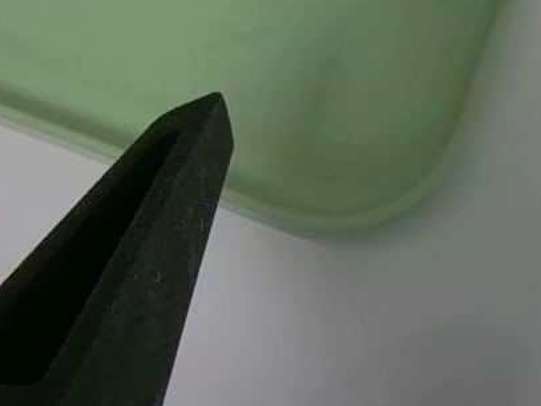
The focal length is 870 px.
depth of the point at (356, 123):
0.227 meters
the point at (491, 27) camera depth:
0.217 meters
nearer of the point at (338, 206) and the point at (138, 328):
the point at (138, 328)
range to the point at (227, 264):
0.236 meters
